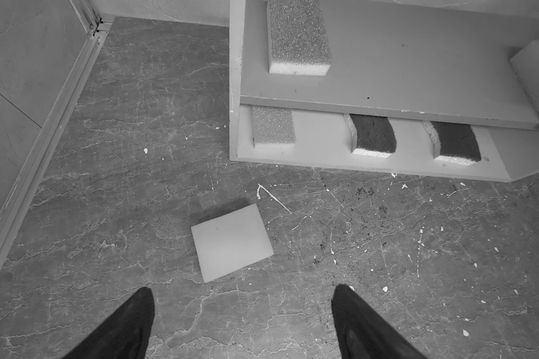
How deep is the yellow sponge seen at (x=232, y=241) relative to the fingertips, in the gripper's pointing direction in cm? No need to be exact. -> 16 cm.
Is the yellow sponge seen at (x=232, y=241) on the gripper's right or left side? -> Left.
